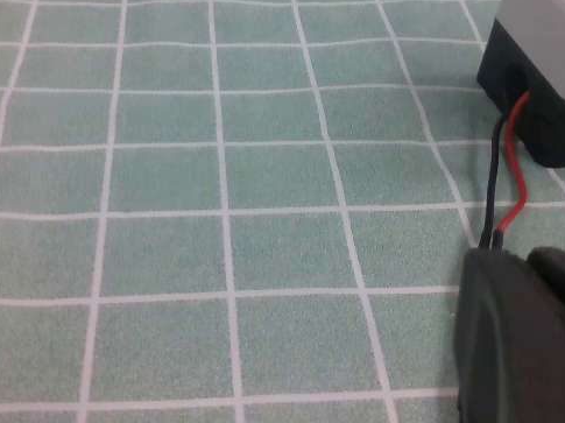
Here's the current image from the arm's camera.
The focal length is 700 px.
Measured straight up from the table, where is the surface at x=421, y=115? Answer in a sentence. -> Its height is 0.0 cm.
